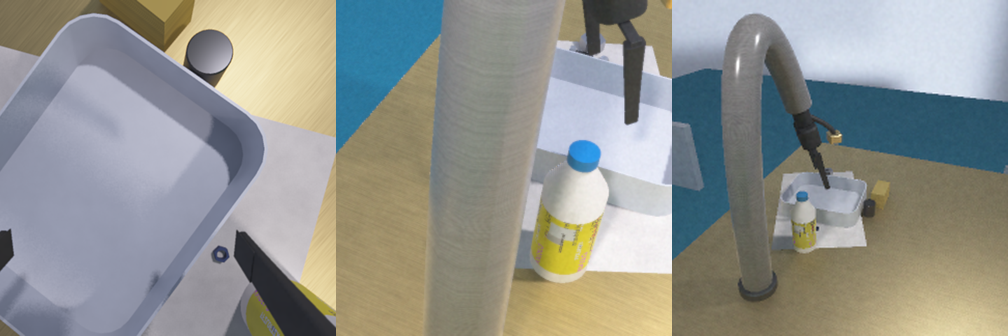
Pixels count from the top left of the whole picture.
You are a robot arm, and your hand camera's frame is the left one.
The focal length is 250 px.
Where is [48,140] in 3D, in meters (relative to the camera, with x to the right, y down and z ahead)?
(-0.119, -0.027, 0.241)

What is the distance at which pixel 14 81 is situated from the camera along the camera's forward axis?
245 millimetres

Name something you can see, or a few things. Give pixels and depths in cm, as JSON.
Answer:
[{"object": "cylinder", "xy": [208, 55], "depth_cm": 20.6}, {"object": "bin", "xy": [97, 184], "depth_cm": 24.1}, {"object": "nut", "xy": [225, 255], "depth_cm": 24.1}]

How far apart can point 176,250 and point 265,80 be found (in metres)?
0.185

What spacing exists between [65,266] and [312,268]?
235mm

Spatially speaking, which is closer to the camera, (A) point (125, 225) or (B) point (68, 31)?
(B) point (68, 31)

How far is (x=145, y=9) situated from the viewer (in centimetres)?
20.3

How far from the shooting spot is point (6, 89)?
0.245 meters

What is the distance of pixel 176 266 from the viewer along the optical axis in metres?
0.216

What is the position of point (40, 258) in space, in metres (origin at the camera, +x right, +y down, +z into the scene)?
(-0.124, 0.089, 0.237)

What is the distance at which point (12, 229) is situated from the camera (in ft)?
0.779

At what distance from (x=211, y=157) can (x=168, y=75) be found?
0.283 feet

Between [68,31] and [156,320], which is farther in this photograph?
[156,320]

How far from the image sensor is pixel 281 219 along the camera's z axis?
0.248 meters

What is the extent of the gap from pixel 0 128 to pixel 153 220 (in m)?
0.157

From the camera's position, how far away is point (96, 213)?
9.46 inches

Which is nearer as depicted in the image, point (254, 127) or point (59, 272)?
point (254, 127)

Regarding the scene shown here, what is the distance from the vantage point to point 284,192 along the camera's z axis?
0.817 ft
